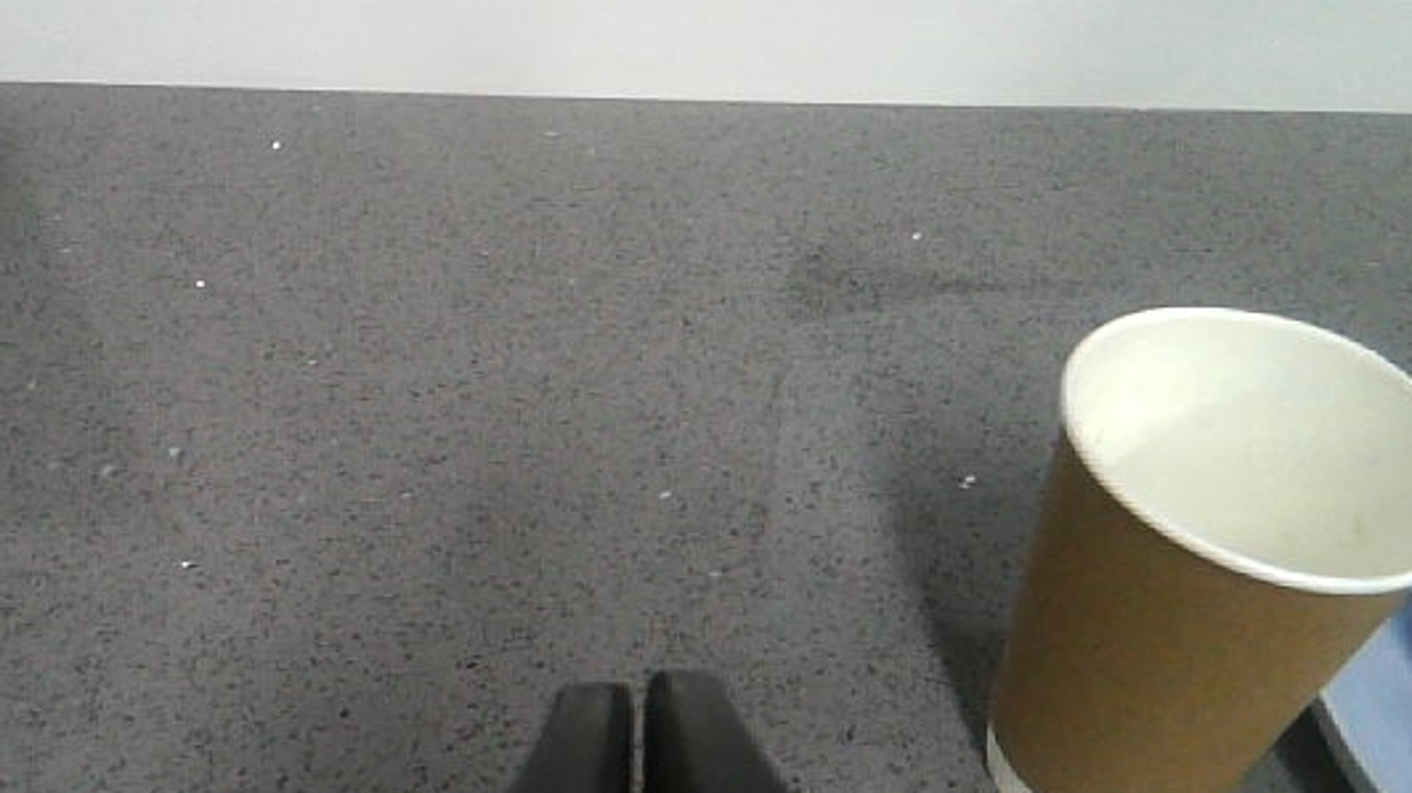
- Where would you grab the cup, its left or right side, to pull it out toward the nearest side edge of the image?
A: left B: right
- B: right
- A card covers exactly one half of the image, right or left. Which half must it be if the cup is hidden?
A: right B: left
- A: right
